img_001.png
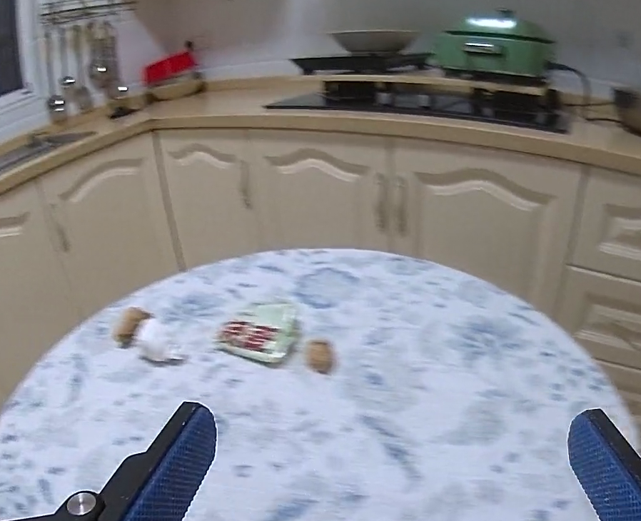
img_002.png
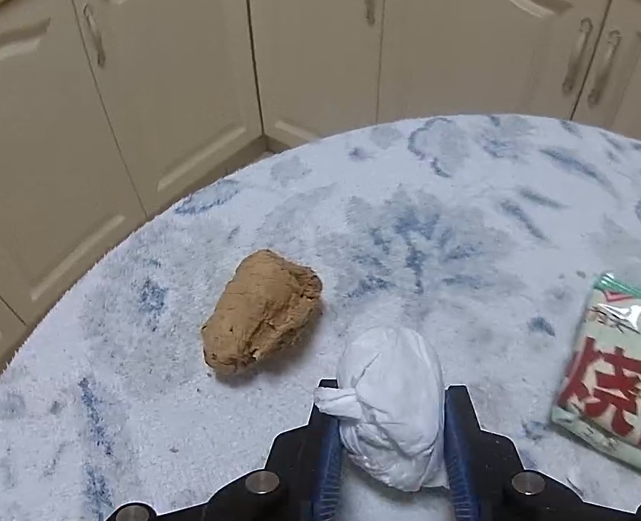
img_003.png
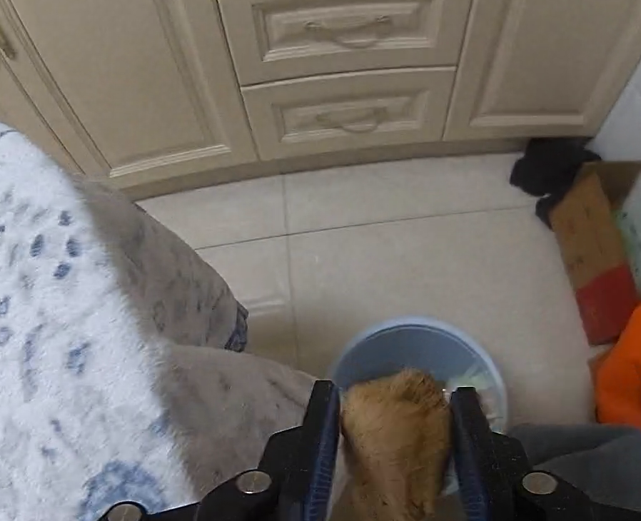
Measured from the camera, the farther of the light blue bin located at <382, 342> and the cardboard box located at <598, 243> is the cardboard box.
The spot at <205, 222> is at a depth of 39.1 inches.
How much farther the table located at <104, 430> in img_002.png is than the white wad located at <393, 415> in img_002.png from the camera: 1.3 inches.
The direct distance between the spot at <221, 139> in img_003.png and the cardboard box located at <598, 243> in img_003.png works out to 30.6 inches.
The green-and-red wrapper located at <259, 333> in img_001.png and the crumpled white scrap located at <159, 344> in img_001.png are 4.2 inches apart.
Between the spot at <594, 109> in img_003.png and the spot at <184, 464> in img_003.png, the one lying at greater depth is the spot at <594, 109> in img_003.png.
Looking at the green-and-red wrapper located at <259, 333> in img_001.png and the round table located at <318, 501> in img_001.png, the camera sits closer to the round table.
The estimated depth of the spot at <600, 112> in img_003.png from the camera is 33.0 inches.
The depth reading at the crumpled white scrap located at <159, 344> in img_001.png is 17.0 inches.
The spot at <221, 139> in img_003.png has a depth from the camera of 34.5 inches.
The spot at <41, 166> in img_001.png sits 40.2 inches from the camera.
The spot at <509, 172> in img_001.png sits 33.4 inches from the camera.
